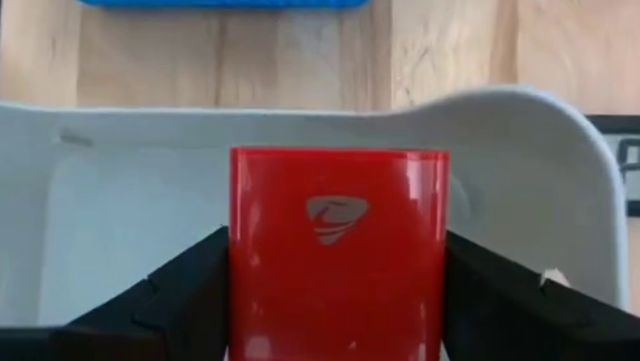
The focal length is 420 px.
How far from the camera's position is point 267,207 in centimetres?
8.5

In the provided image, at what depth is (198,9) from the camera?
6.85 inches

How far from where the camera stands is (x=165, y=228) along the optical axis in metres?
0.172

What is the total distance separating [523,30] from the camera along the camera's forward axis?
0.166 meters

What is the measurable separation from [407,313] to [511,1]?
137 mm

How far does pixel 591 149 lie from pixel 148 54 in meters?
0.164

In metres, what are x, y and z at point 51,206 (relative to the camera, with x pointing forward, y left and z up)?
(0.170, 0.115, -0.011)

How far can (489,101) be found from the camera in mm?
102

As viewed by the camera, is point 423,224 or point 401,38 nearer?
point 423,224

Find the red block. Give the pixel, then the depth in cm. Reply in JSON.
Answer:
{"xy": [338, 274], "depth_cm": 8.6}

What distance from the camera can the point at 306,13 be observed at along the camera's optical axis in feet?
0.559

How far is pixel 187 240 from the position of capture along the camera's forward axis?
0.171m

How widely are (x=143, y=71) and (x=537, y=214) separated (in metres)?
0.157

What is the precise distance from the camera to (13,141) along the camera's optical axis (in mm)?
139

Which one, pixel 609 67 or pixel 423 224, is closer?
pixel 423 224

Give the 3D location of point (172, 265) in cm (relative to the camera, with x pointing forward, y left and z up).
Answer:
(7.8, 2.8, -1.6)

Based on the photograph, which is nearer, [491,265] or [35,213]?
[491,265]

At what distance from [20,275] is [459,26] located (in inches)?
7.86
